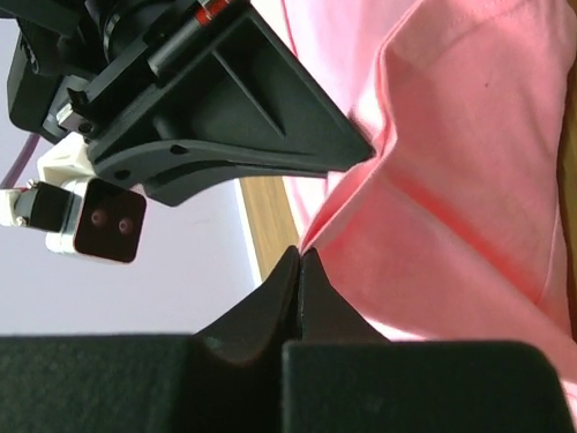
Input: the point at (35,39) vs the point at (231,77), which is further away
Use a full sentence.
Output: In this photo, of the point at (35,39) and the point at (231,77), the more distant one is the point at (35,39).
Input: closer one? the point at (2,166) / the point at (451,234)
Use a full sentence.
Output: The point at (2,166) and the point at (451,234) differ in depth, and the closer of them is the point at (451,234).
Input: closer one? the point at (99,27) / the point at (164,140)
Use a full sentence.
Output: Of the point at (99,27) and the point at (164,140), the lower depth value goes to the point at (164,140).
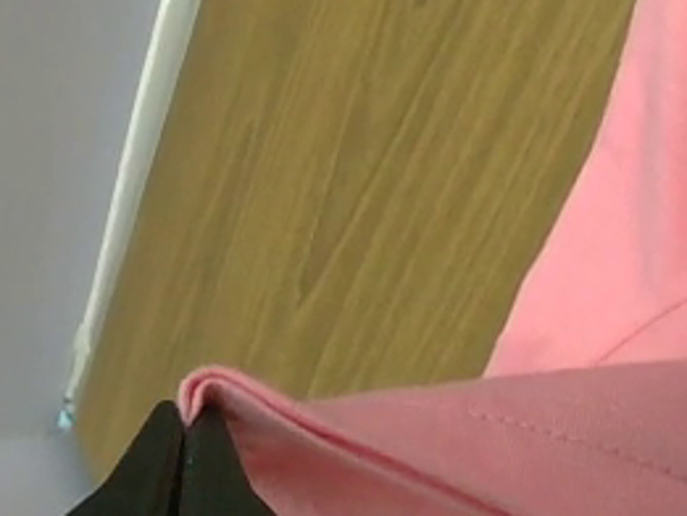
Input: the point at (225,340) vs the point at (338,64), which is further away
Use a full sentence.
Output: In this photo, of the point at (225,340) and the point at (338,64), the more distant one is the point at (225,340).
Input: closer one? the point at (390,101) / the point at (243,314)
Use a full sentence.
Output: The point at (390,101) and the point at (243,314) differ in depth, and the closer of them is the point at (390,101).
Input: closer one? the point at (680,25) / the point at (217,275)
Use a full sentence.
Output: Of the point at (680,25) and the point at (217,275), the lower depth value goes to the point at (680,25).
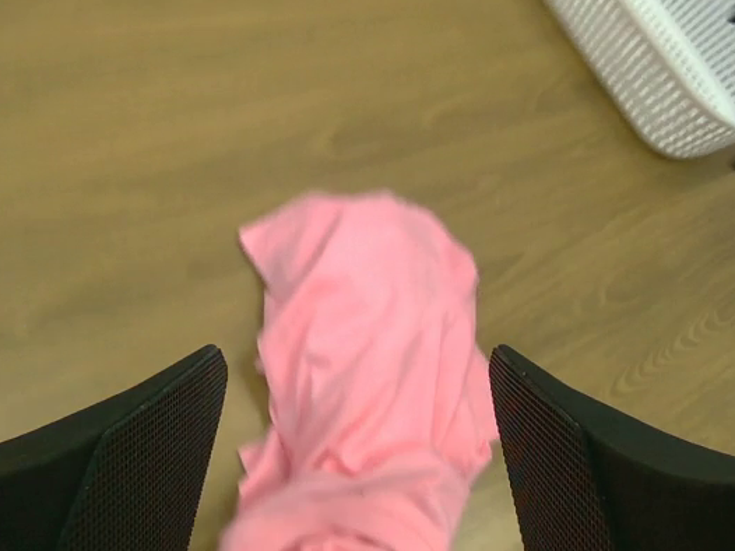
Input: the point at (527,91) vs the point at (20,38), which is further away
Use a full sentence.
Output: In this photo, of the point at (527,91) and the point at (20,38), the more distant one is the point at (527,91).
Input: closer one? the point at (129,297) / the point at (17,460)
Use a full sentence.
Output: The point at (129,297) and the point at (17,460) differ in depth, and the closer of them is the point at (17,460).
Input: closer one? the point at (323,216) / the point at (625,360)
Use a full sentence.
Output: Of the point at (323,216) and the point at (625,360), the lower depth value goes to the point at (323,216).
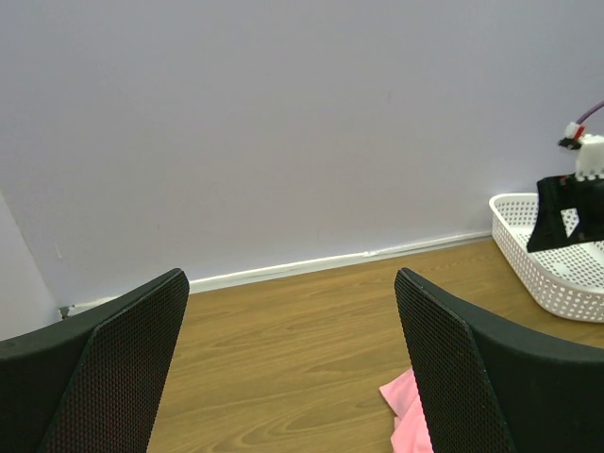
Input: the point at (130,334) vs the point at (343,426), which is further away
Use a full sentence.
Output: In this photo, of the point at (130,334) and the point at (343,426), the more distant one is the point at (343,426).
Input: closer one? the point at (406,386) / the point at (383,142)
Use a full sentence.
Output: The point at (406,386) and the point at (383,142) differ in depth, and the closer of them is the point at (406,386).
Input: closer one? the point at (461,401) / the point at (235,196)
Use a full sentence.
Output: Of the point at (461,401) and the point at (235,196), the lower depth value goes to the point at (461,401).
